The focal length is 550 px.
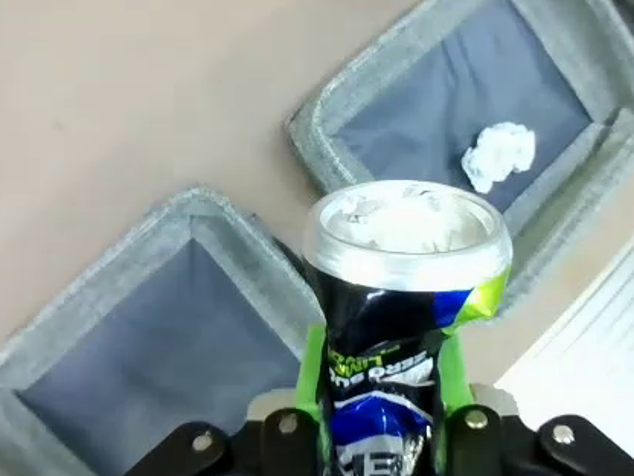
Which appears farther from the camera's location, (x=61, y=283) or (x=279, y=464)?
(x=61, y=283)

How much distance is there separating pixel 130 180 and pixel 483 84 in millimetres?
312

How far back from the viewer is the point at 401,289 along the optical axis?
0.116 metres

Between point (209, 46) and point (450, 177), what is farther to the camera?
point (450, 177)

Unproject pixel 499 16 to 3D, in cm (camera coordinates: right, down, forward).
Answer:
(16.5, -20.2, 45.7)

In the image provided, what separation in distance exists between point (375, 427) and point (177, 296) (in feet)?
1.097

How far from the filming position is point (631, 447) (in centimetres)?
72.3

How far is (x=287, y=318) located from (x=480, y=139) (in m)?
0.220

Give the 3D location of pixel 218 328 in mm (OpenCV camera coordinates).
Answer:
(-79, 73, 438)

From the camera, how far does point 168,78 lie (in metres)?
0.418

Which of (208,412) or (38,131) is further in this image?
(208,412)

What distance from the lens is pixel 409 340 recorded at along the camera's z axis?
12.1 centimetres

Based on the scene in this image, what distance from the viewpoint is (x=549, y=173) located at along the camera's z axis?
483 millimetres

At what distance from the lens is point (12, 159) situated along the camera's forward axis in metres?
0.399

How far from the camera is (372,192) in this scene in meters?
0.136

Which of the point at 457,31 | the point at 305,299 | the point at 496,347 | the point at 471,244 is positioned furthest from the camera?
the point at 496,347

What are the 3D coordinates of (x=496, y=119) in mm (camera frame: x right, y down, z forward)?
(159, -105, 467)

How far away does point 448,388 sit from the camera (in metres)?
0.115

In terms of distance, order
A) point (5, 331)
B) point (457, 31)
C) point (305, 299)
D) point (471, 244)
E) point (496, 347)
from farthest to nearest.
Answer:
1. point (496, 347)
2. point (457, 31)
3. point (5, 331)
4. point (305, 299)
5. point (471, 244)

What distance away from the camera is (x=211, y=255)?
0.430 meters

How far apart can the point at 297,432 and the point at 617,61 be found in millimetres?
480

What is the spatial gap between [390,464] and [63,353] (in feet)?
1.230

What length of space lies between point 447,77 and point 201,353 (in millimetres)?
311
